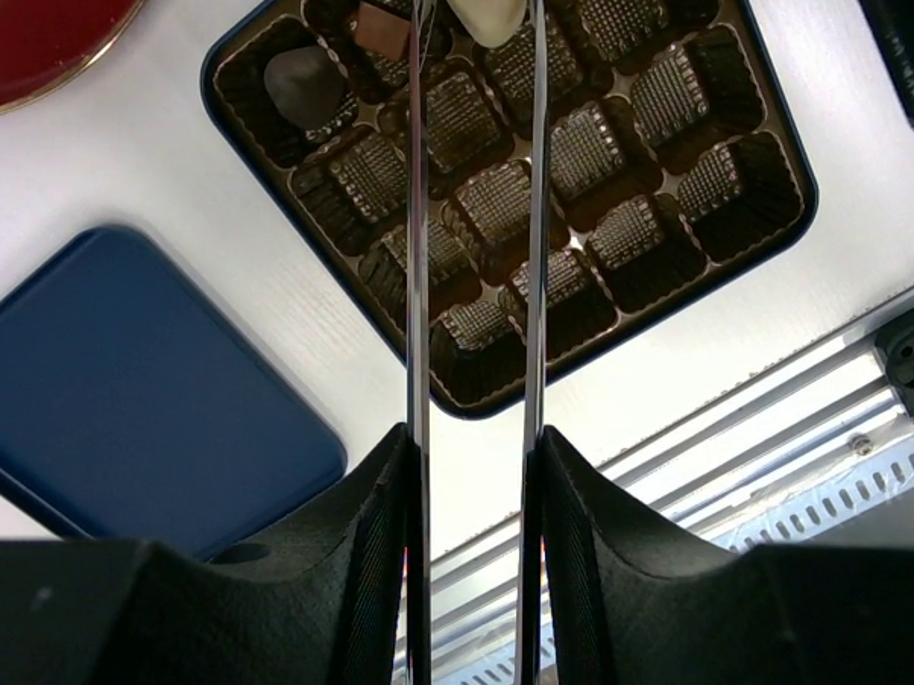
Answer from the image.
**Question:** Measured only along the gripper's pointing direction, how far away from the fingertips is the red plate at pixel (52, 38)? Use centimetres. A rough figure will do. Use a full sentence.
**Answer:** For the fingertips to be even with the red plate, the arm must advance 19 centimetres.

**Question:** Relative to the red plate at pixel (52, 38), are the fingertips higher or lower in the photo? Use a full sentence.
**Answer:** In the photo, the fingertips appear lower than the red plate at pixel (52, 38).

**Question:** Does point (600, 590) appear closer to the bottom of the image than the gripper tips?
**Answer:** Yes.

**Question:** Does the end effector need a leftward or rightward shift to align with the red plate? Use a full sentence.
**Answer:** Aligning the TCP with the red plate requires a shift to the left.

